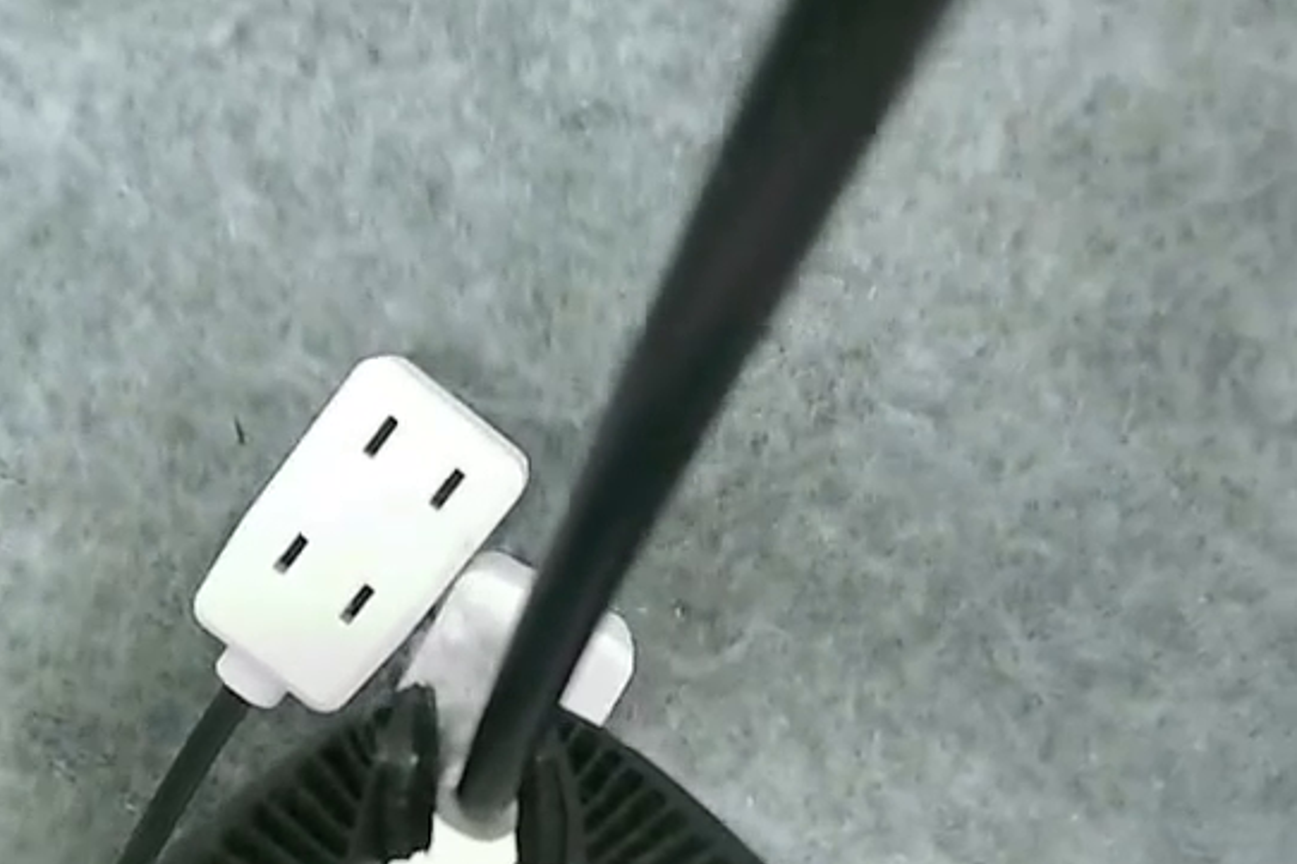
will need to grip the white plug located at 400,482, how wide is it
(in cm) Reply in plain English.
Answer: Somewhere near 2.9cm.
